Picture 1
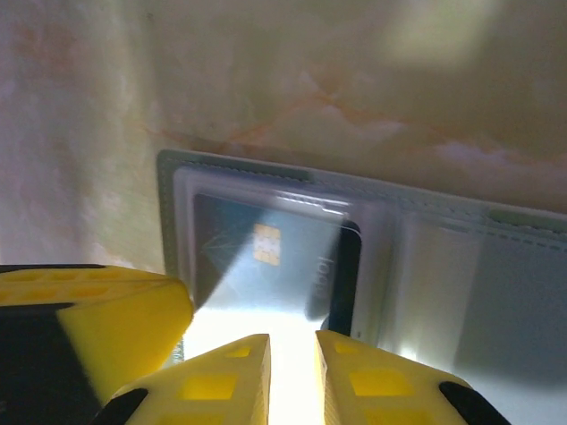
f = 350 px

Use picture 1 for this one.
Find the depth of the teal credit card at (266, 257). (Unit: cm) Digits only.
9.8
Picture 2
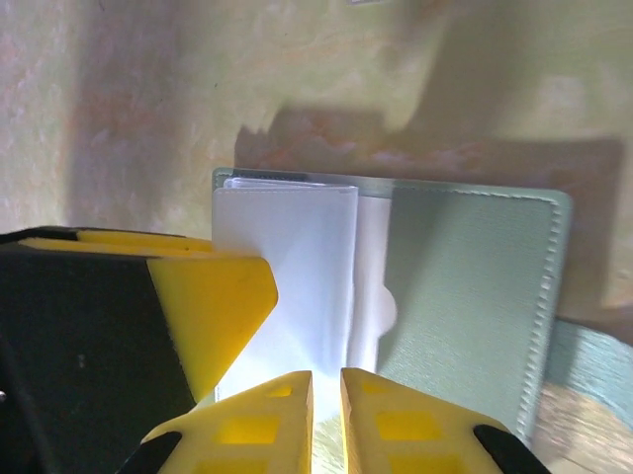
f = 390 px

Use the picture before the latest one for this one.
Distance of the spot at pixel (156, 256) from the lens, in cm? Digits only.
15.0
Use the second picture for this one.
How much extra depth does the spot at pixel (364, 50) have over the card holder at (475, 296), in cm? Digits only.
2.2
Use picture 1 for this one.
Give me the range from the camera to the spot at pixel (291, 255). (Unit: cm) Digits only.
9.3
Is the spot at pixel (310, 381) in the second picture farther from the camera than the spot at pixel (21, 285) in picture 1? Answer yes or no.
No
